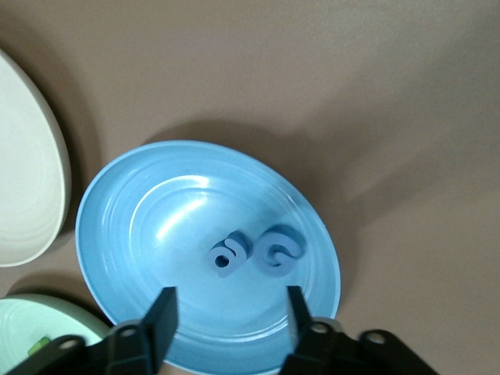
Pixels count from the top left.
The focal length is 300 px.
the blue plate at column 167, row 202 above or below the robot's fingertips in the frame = above
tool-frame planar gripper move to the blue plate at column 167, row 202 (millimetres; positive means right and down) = -52, -42
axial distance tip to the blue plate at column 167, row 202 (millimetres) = 70
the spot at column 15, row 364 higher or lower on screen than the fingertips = lower
